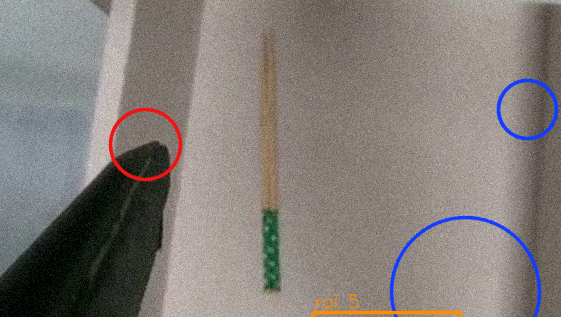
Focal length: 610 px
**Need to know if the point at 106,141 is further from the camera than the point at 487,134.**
No.

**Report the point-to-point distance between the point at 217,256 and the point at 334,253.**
That's roughly 10.5 cm.

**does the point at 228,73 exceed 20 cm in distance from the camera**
Yes.

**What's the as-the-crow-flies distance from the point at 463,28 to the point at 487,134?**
Somewhere around 9.3 cm.

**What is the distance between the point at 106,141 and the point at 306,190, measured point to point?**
They're about 18.4 cm apart.

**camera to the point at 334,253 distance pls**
Approximately 52.9 cm.

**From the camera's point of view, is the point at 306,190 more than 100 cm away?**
No.

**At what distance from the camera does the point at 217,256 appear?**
That's 54.9 cm.

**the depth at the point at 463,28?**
Its depth is about 50.8 cm.

